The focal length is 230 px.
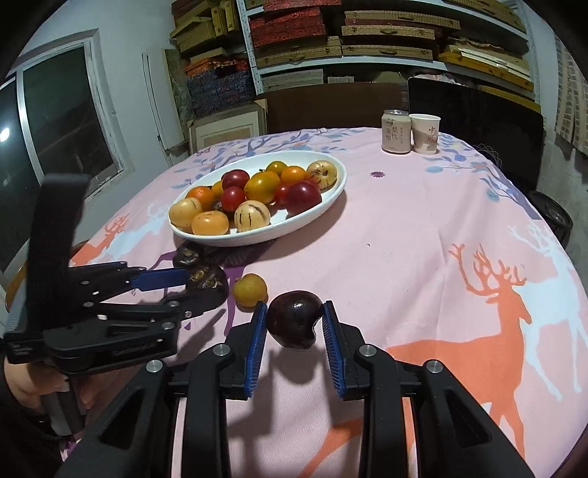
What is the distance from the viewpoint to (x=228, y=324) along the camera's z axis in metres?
0.179

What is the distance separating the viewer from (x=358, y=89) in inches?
40.16

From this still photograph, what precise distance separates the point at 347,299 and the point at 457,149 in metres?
0.491

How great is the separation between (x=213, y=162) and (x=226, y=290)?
45.8cm

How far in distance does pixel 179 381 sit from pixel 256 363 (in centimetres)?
3.1

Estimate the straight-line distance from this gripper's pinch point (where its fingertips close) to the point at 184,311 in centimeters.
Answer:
7.9

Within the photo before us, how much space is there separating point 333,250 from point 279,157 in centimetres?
24.6

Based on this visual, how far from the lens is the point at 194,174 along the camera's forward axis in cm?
50.1

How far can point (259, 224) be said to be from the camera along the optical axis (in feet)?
0.781

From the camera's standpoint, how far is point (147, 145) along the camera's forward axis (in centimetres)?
116.7

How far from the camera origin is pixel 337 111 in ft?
3.714

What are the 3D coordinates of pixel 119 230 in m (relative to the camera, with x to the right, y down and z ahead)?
(-0.346, -0.039, 0.345)

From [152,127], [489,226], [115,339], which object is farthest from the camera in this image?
[152,127]

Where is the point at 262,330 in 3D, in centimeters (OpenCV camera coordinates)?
(-1.6, 3.8, 10.3)

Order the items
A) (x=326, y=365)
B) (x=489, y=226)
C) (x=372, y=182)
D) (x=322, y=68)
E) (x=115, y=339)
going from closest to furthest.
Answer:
(x=115, y=339), (x=326, y=365), (x=489, y=226), (x=372, y=182), (x=322, y=68)

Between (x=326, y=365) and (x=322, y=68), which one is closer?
(x=326, y=365)

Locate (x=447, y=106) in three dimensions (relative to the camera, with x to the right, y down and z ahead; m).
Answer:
(0.809, -0.772, 0.818)

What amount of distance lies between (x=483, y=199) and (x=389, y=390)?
12.42 inches

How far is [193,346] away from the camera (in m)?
0.164

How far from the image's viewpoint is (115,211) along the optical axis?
1.056 meters

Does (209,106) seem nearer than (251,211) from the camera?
No

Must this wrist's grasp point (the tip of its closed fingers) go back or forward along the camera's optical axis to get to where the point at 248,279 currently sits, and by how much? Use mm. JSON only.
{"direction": "forward", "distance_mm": 54}

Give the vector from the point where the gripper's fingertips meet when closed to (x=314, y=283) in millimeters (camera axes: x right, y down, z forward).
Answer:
(15, -8, 67)

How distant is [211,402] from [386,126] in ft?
1.637

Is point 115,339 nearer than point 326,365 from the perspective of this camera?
Yes

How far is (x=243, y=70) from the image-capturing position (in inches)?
45.96

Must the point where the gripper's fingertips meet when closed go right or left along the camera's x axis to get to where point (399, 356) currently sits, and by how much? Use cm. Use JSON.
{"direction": "right", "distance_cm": 6.5}
